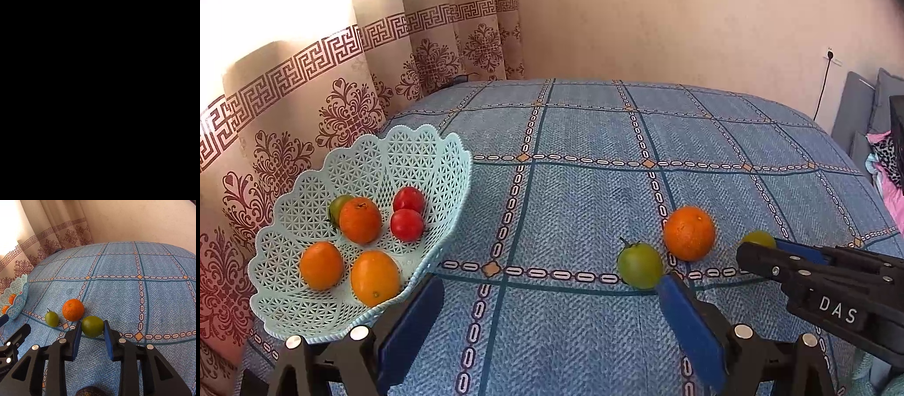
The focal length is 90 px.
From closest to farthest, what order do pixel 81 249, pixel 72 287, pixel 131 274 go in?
pixel 131 274
pixel 72 287
pixel 81 249

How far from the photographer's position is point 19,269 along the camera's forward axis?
344 millimetres

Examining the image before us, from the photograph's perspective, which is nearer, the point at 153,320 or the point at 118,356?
the point at 118,356

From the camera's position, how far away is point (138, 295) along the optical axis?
16.4cm

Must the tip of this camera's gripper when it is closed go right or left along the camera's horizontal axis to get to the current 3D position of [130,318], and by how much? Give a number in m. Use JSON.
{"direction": "right", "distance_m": 0.058}

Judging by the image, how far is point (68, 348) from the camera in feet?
0.23

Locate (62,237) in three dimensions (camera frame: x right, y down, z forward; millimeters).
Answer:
(-278, -498, 597)

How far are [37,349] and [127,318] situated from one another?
0.425ft

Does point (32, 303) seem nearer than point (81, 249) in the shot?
Yes

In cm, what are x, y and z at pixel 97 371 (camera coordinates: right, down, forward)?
(0.1, 10.1, 9.8)

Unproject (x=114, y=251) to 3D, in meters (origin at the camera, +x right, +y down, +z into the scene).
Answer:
(0.062, -0.166, 0.302)

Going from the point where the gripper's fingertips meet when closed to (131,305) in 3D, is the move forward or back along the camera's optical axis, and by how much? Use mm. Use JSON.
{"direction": "forward", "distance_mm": 26}

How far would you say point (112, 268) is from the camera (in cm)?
23.0

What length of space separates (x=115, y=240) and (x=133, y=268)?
89.1cm

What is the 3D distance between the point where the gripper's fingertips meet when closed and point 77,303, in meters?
0.04

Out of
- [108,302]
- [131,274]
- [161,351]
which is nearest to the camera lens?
[161,351]

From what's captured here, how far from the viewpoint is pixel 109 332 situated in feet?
0.30

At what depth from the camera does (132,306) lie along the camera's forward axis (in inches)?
6.03

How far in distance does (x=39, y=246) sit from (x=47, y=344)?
1.814 feet

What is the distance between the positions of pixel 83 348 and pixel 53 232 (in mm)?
680

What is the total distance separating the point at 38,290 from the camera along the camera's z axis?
0.26m

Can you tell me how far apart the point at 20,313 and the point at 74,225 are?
0.99 metres

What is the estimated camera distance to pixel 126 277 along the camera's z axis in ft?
0.66

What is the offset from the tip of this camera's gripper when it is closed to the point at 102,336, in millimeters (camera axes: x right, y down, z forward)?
(14, 20, 4)

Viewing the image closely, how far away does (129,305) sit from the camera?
0.16 metres

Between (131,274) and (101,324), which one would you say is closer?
(101,324)

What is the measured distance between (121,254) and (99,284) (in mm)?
147
